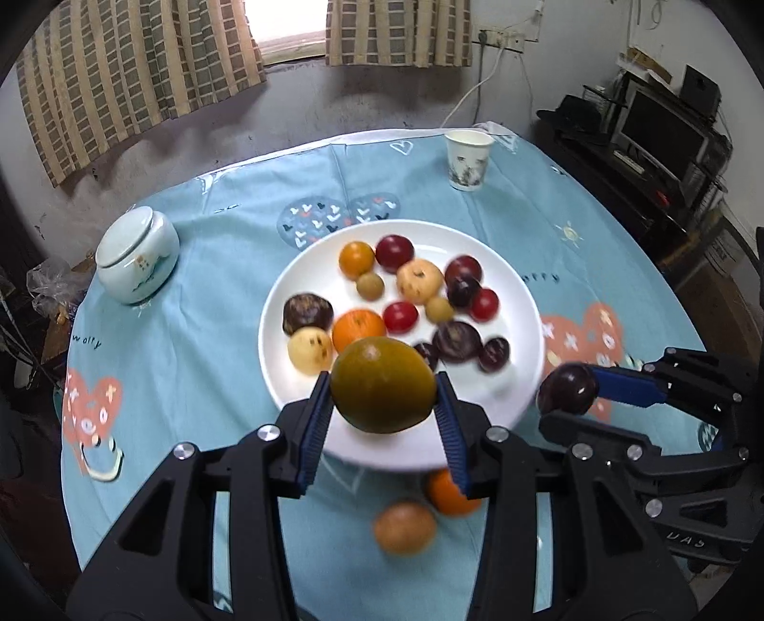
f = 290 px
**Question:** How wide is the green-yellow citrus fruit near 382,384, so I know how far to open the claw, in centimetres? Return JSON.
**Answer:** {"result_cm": 4.1}

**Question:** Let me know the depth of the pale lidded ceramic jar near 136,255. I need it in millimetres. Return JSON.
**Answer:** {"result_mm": 258}

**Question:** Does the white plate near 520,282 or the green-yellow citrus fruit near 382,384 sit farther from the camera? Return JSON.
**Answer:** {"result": "white plate"}

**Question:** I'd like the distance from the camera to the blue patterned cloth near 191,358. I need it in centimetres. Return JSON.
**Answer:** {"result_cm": 25.2}

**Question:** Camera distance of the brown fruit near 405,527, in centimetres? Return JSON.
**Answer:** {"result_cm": 15.7}

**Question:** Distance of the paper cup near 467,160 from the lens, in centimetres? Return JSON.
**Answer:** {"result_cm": 36.6}

